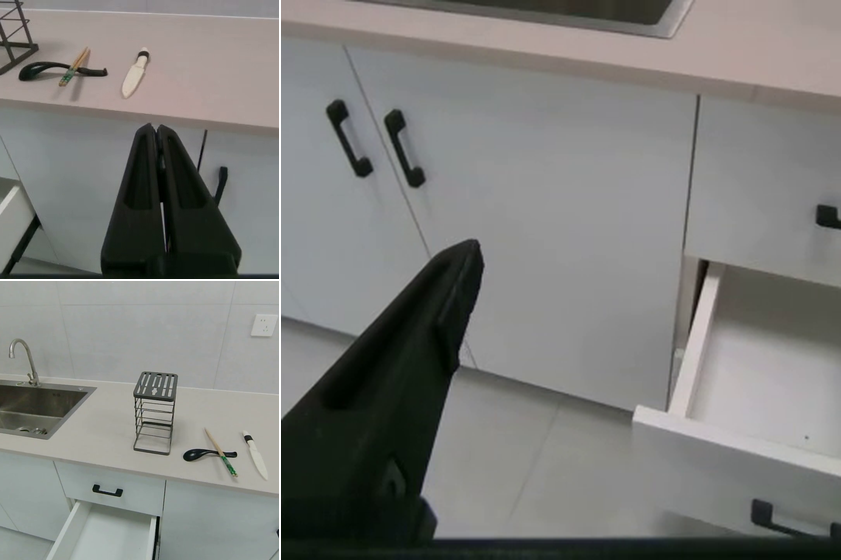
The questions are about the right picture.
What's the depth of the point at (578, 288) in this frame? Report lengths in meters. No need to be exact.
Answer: 0.72m
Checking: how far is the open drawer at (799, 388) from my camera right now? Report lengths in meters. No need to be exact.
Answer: 0.66m
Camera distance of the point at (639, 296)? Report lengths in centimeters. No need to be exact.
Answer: 69cm
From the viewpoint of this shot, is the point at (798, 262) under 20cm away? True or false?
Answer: false
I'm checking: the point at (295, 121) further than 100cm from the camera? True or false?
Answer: false
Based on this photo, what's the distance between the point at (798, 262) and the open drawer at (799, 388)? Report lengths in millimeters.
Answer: 209mm
